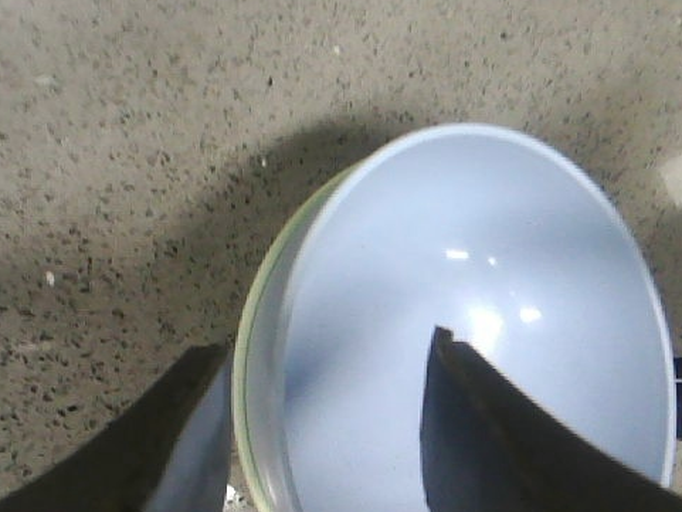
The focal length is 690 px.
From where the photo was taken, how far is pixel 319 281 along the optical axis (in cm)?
22.1

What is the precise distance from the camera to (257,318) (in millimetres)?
172

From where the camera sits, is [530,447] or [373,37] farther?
[373,37]

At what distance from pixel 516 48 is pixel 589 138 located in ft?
0.154

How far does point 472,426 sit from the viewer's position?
97 millimetres

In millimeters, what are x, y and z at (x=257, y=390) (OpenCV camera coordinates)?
(-19, 30, 159)

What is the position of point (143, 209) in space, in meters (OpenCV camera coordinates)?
(-0.064, -0.015, 0.223)

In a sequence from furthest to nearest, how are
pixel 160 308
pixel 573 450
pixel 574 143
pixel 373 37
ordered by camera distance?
pixel 574 143 > pixel 373 37 > pixel 160 308 > pixel 573 450

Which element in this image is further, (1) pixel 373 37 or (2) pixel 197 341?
(1) pixel 373 37

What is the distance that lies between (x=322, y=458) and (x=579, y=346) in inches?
3.58

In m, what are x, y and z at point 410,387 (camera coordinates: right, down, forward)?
(0.024, 0.045, 0.239)

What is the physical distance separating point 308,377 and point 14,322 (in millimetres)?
90

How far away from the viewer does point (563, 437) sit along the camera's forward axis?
87 mm

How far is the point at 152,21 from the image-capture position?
0.754 feet

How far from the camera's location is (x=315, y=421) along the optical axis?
0.223 meters

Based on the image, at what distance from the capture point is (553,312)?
235mm

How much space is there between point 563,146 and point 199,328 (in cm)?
16.0

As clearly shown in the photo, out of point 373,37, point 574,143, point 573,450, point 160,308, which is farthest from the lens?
point 574,143

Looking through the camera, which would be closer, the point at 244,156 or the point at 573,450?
the point at 573,450

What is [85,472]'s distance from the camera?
77 millimetres

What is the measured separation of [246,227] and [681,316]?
0.600ft

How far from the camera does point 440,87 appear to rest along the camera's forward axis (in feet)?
0.867
